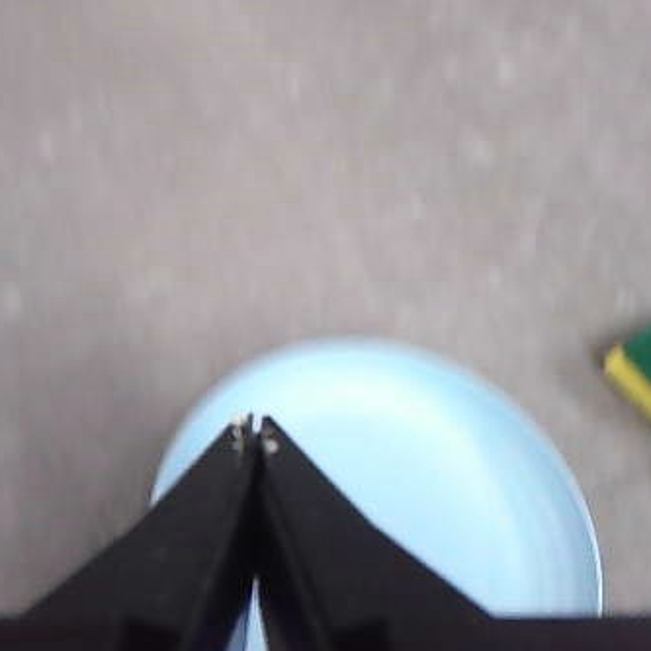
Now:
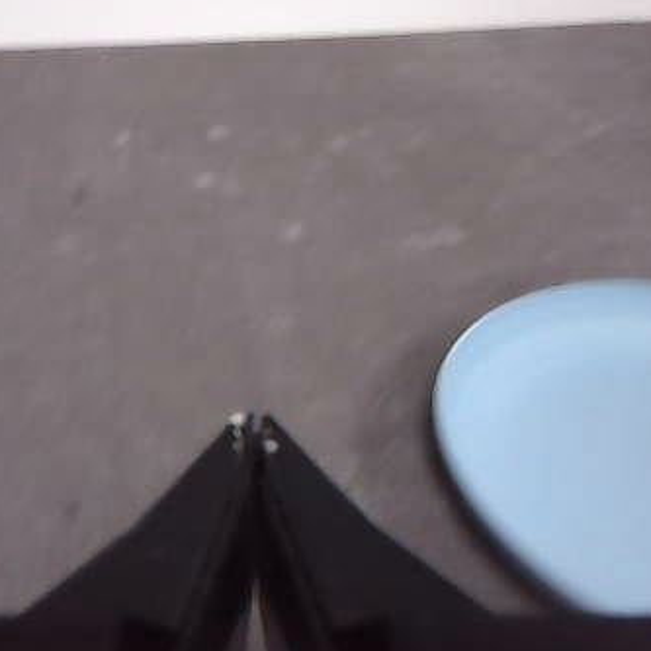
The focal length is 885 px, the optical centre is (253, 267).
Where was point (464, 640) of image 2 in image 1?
on the gripper
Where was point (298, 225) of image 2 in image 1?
[18, 290]
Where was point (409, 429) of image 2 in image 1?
hidden
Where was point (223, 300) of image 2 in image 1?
out of view
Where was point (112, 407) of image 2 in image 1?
out of view
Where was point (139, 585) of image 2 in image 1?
on the gripper
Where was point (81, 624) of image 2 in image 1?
on the gripper
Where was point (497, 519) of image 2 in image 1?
out of view
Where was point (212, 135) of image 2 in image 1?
out of view
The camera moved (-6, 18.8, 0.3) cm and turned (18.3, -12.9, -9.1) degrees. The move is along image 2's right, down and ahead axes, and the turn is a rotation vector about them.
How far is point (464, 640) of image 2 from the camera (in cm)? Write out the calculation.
Match in image 1: it moves with the camera, so can't triangulate
Estimated depth ~ 5.5 cm
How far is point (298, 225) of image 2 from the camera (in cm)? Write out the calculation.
Match in image 1: (18, 290)
Lens distortion: small
Without the rotation = (18, 290) rotated by (-18.3, 12.9, 9.1) degrees = (193, 556)
Shift in y = 556 - 225 = 331 px
Pixels from centre = 556 - 267 = 289 px
Depth = (focal length * move down - pixels from centre * move ahead) / shift = (885 * 18.8 - 289 * 0.3) / 331 = (16638 - 86.7) / 331 = 16551.3 / 331 = 50.0 cm
